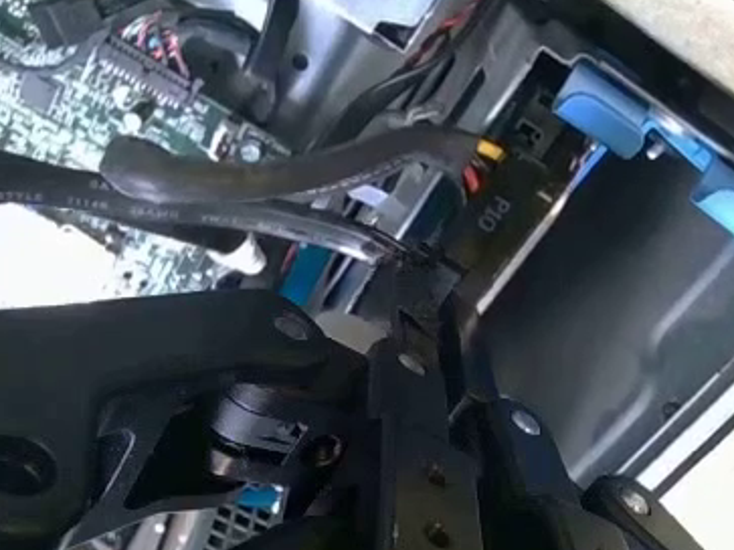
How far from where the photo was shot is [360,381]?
0.374 ft

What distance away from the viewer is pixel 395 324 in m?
0.128

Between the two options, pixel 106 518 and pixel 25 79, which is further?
pixel 25 79

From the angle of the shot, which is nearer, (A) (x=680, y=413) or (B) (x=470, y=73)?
(A) (x=680, y=413)

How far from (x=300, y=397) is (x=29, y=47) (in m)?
0.224

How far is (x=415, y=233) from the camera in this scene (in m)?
0.167

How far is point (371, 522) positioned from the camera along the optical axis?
0.267 ft

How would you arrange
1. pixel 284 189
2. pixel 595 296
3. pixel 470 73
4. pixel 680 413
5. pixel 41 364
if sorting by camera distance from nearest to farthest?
pixel 41 364, pixel 284 189, pixel 680 413, pixel 470 73, pixel 595 296

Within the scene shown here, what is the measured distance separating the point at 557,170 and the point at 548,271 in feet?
0.377

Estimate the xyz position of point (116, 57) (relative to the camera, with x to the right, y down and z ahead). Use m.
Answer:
(-0.083, -0.072, 0.277)

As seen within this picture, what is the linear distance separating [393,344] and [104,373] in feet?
0.159

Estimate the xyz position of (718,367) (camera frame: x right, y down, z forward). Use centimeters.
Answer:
(7.3, 1.9, 16.2)

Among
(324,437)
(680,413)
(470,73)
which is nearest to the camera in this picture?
(324,437)

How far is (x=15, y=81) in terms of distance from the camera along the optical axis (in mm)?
285

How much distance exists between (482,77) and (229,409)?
0.339 feet

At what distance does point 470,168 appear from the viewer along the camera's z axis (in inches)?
5.84

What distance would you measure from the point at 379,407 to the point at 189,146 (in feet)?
0.687

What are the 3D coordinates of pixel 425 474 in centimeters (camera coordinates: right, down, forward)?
(0.7, 2.3, 9.1)

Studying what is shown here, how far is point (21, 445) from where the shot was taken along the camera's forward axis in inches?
2.85

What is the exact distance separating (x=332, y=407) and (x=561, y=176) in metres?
0.069

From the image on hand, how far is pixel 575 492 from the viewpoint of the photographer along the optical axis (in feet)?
0.357

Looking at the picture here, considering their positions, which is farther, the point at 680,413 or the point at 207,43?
the point at 207,43

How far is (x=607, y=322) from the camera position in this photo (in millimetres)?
214
